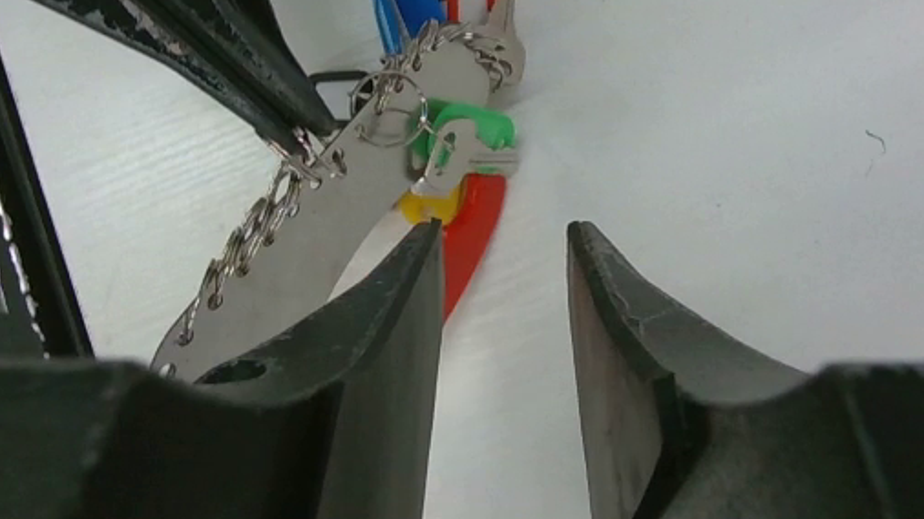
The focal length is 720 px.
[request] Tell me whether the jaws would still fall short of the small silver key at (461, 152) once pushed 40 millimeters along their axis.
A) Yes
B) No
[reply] A
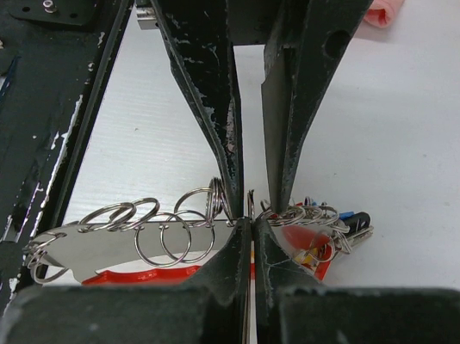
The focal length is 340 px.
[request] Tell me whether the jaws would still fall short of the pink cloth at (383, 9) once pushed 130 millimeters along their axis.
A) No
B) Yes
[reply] B
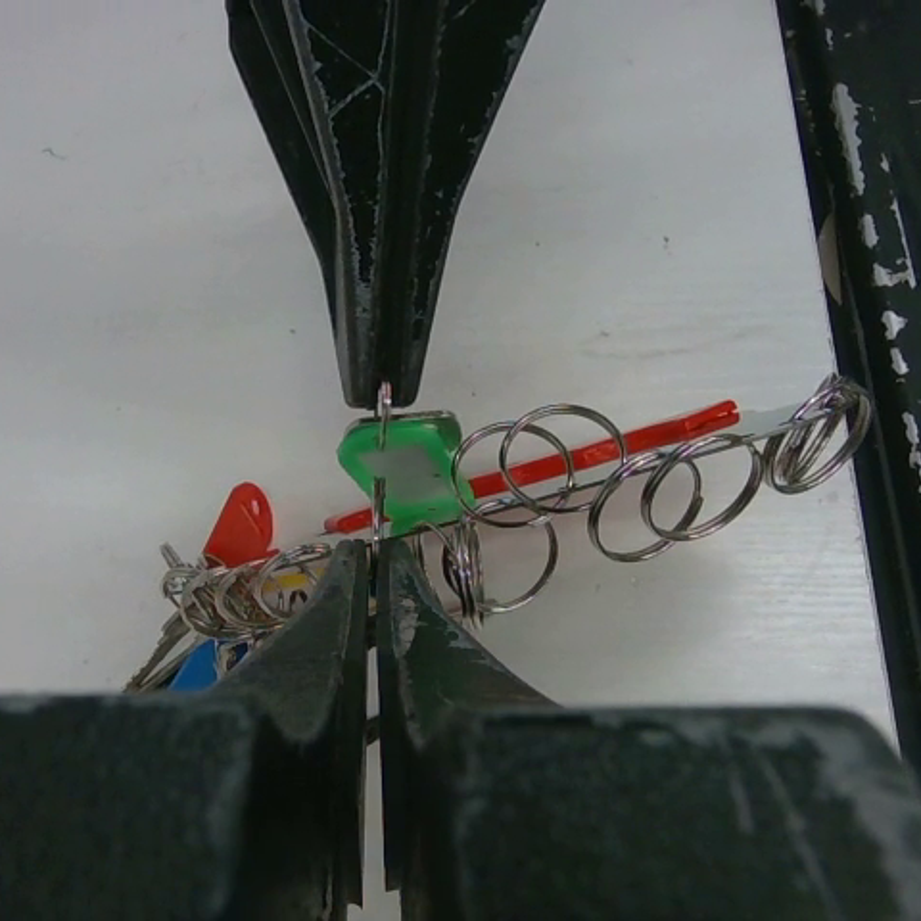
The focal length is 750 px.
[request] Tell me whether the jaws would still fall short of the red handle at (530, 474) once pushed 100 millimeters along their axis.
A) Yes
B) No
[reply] B
